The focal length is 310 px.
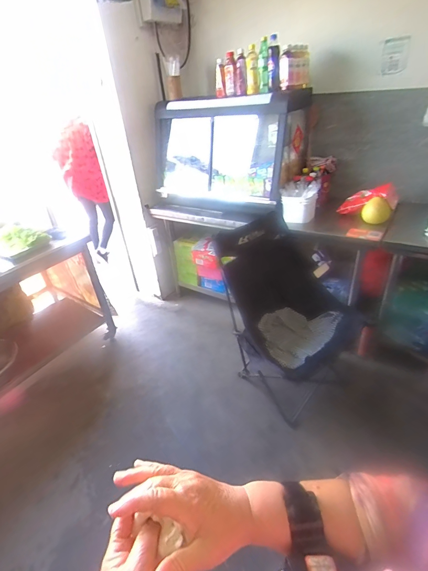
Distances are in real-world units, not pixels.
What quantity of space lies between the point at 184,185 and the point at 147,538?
6.884 ft

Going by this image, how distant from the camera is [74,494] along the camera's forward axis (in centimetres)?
138.3

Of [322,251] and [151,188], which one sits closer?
[322,251]

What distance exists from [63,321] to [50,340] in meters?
0.143

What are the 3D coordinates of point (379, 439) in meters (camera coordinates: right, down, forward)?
(0.928, 0.860, 1.737)

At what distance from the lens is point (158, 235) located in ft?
7.712

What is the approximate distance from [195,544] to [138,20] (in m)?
2.332

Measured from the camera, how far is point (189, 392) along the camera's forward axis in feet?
5.423

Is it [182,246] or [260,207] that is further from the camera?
[182,246]

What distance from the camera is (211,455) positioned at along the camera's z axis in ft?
4.746

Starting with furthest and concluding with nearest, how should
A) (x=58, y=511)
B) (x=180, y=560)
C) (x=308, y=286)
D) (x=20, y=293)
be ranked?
(x=20, y=293)
(x=308, y=286)
(x=58, y=511)
(x=180, y=560)

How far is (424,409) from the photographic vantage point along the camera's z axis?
164.1cm

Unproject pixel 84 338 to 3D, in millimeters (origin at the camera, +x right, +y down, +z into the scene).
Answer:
(-896, 369, 2147)

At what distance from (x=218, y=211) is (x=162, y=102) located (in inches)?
30.68

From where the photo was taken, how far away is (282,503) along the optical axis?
1.117 ft

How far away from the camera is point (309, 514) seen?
33.0 cm

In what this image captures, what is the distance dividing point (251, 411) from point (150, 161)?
5.489ft

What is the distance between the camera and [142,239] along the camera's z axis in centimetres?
241.5

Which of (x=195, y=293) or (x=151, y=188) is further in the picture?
(x=195, y=293)

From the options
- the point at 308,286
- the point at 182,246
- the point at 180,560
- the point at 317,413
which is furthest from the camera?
the point at 182,246

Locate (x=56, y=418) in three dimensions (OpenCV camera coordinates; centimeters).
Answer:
(-93.7, 79.3, 184.9)

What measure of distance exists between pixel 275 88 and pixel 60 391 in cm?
215.9

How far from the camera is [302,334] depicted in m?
1.610
